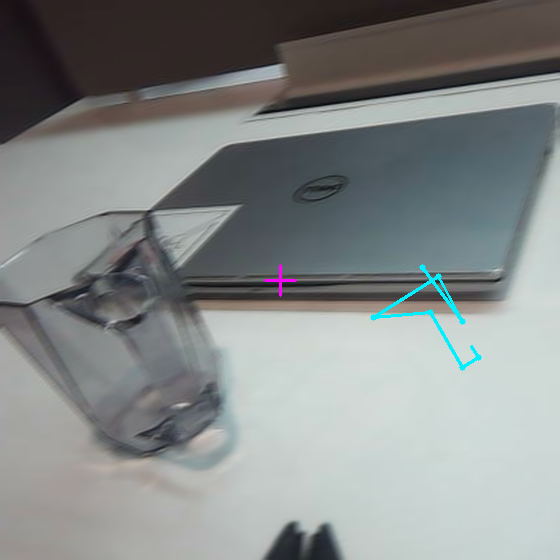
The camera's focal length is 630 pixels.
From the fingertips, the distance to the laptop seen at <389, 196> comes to 35.5 centimeters.
